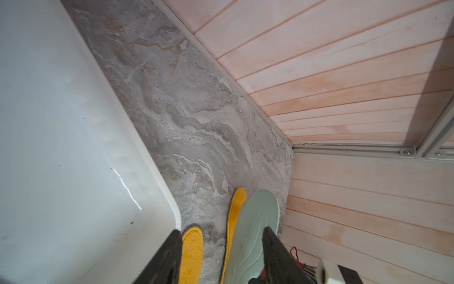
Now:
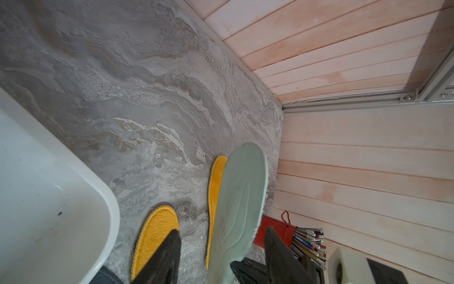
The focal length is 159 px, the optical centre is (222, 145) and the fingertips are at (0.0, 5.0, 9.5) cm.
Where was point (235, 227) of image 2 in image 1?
[254, 250]
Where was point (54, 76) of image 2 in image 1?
[146, 126]
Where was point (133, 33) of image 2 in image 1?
[192, 96]
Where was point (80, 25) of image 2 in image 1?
[164, 94]
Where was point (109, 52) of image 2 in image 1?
[177, 109]
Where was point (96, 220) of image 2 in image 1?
[162, 230]
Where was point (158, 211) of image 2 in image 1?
[191, 231]
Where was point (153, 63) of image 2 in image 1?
[201, 115]
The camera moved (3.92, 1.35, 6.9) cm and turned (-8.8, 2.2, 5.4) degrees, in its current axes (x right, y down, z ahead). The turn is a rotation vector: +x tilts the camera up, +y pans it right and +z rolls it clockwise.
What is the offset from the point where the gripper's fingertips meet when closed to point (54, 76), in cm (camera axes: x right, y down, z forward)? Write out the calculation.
In image 1: (146, 126)
Lens distortion: small
With the camera's turn undone = (146, 126) rotated by (8.8, -2.2, -5.4) degrees = (133, 108)
Disparity in x = 133 - 54 = 79 px
Pixels from centre = 133 - 222 = -89 px
Depth = (focal length * move right - pixels from centre * move ahead) / disparity = (159 * 3.92 - (-89) * 6.9) / 79 = (623.28 - (-614.1)) / 79 = 1237.38 / 79 = 15.7 cm
Right of the camera: about -16.7 cm
Down from the camera: about -6.4 cm
From the fingertips = (right, down, depth) - fingertips = (-16.7, -6.4, 15.7) - (0.0, 5.0, 9.5) = (-16.7, -11.4, 6.2) cm
Between the fingers? no
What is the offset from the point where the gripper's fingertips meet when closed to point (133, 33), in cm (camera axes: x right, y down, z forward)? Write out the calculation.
In image 1: (192, 96)
Lens distortion: small
With the camera's turn undone = (192, 96) rotated by (8.8, -2.2, -5.4) degrees = (178, 71)
Disparity in x = 178 - 133 = 45 px
Pixels from centre = 178 - 222 = -44 px
Depth = (focal length * move right - pixels from centre * move ahead) / disparity = (159 * 3.92 - (-44) * 6.9) / 45 = (623.28 - (-303.6)) / 45 = 926.88 / 45 = 20.6 cm
Right of the camera: about -11.6 cm
Down from the camera: about -13.6 cm
From the fingertips = (right, down, depth) - fingertips = (-11.6, -13.6, 20.6) - (0.0, 5.0, 9.5) = (-11.6, -18.6, 11.1) cm
Between the fingers? no
